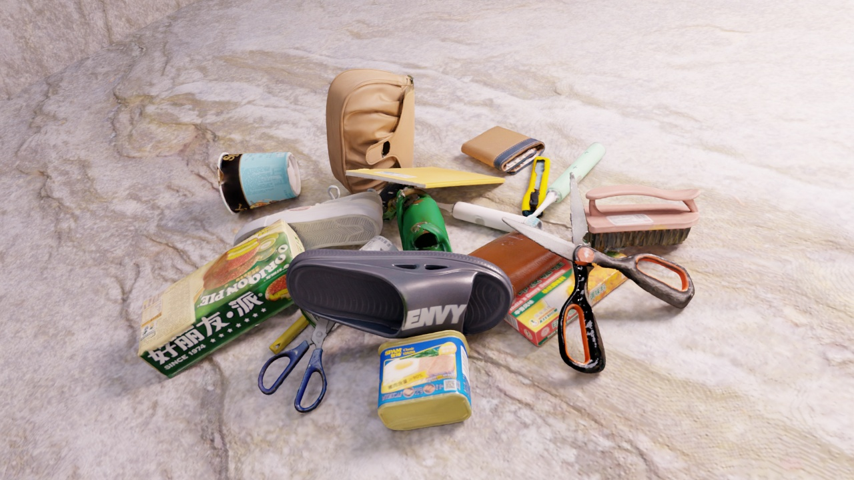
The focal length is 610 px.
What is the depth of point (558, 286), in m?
0.718
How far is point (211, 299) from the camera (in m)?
0.810
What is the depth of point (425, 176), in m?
0.904
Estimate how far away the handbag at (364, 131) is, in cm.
97.7
